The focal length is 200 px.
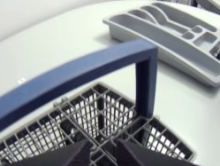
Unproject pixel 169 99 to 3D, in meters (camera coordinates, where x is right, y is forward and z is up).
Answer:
(0.121, 0.396, -0.032)

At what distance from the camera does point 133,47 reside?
0.142 metres

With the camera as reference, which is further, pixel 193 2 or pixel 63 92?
pixel 193 2

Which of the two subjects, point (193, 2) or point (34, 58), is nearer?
point (34, 58)

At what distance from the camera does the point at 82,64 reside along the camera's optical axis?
11.5 centimetres

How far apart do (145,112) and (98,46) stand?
379 mm

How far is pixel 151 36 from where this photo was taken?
0.561m

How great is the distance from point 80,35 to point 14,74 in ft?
0.787

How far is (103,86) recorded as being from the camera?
24.4cm

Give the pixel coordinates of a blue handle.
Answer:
[33,92]

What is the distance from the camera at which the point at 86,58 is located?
120 mm

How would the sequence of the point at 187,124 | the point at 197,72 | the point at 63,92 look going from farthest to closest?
the point at 197,72 > the point at 187,124 > the point at 63,92

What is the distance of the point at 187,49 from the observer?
49.0 centimetres

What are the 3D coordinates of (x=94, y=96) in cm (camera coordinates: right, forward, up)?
(-1.8, 24.1, -1.6)

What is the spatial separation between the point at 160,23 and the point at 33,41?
1.403ft

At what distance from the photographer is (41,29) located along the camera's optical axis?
0.653 metres

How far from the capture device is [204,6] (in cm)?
122.0

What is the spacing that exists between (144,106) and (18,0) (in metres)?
0.624
